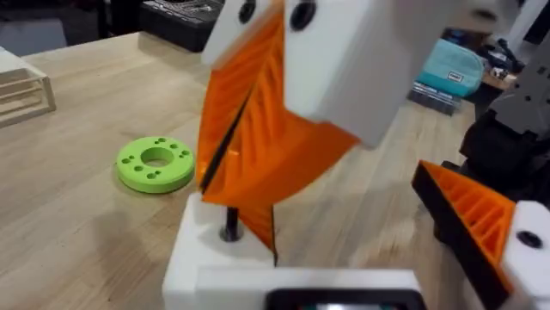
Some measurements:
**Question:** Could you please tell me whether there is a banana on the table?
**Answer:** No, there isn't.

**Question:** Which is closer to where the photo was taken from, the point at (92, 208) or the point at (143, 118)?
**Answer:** the point at (92, 208)

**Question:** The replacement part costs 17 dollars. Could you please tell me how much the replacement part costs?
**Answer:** 17 dollars.

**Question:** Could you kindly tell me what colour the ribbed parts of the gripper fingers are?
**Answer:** Orange.

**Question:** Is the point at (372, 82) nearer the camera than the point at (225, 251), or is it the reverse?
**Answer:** the point at (372, 82)

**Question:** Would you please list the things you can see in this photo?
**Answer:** There is a green ring with holes, orange and white gripper parts, part of a pale slatted crate, a teal pouch and some black items on a wooden table.

